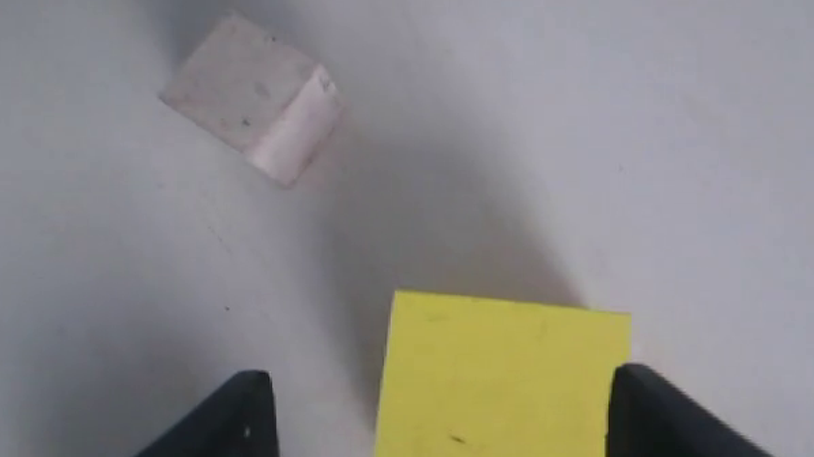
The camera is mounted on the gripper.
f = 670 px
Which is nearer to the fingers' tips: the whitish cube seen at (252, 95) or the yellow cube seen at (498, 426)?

the yellow cube

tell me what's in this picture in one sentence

a yellow block sits near two dark gripper fingers on a pale surface, with a smaller pinkish-white block off to the upper left.

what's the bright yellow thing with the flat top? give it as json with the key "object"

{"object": "block"}

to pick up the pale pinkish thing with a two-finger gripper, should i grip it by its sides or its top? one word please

sides

